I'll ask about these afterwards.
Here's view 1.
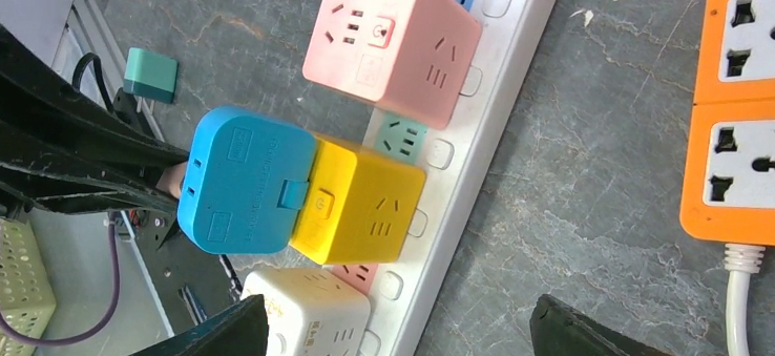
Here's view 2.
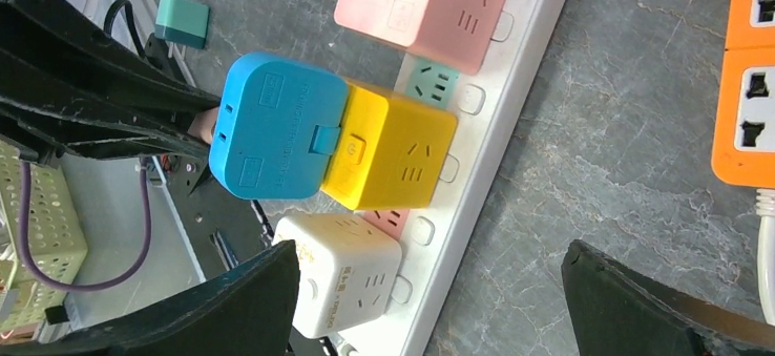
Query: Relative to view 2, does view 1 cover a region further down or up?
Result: up
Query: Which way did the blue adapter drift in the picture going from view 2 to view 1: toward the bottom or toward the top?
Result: toward the bottom
